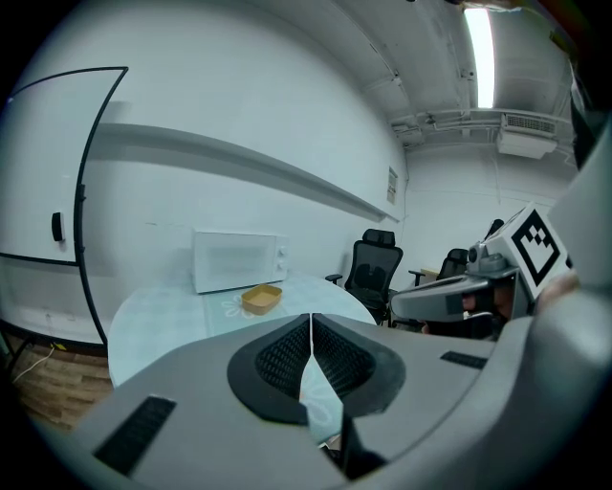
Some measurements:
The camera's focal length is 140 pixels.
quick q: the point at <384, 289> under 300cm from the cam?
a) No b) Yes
b
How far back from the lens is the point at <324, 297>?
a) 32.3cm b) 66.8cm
b
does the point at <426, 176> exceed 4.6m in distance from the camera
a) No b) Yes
a
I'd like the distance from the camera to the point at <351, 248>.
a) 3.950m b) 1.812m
b
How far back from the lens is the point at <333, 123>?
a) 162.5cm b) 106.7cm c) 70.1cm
b
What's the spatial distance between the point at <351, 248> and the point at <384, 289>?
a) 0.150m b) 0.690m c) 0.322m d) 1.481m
b
